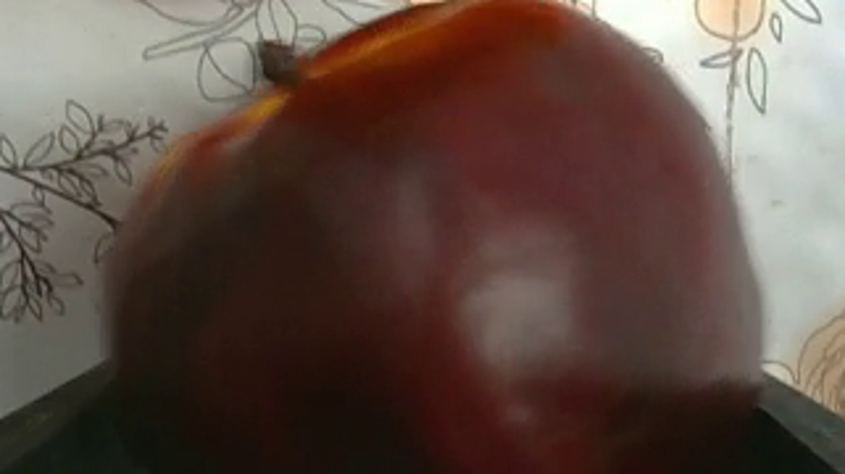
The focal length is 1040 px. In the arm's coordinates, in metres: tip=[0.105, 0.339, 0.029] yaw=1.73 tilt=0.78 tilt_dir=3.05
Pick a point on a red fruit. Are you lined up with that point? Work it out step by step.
Red fruit: at (435, 301)
Spot straight below the gripper: (423, 386)
Offset right in the picture ≈ -0.010 m
Offset up in the picture ≈ 0.021 m
Picture right, in the arm's axes = (cos(yaw), sin(yaw)) = (cos(1.73), sin(1.73)) = (-0.159, 0.987)
Picture up, in the arm's axes = (-sin(yaw), cos(yaw)) = (-0.987, -0.159)
Move = offset right × picture right + offset up × picture up = -0.010 × (-0.159, 0.987) + 0.021 × (-0.987, -0.159) = (-0.019, -0.013) m
New position = tip + move = (0.105, 0.339) + (-0.019, -0.013) = (0.086, 0.326) m
Length of the move = √((-0.019)² + (-0.013)²) = 0.023 m
Lined up (within 0.02 m)? 0.023 ≥ 0.02, so no
